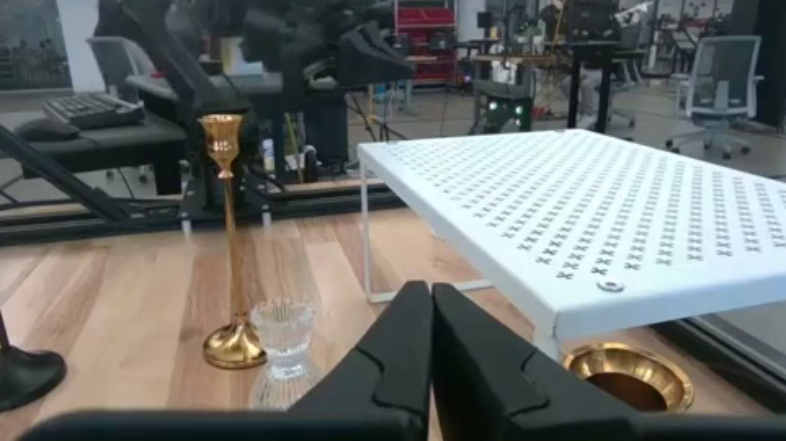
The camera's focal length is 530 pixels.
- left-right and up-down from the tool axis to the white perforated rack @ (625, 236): right by 0.10 m, down by 0.04 m
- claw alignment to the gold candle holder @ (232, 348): left by 0.13 m, down by 0.19 m
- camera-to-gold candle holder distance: 0.42 m
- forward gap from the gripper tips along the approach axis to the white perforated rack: 0.13 m
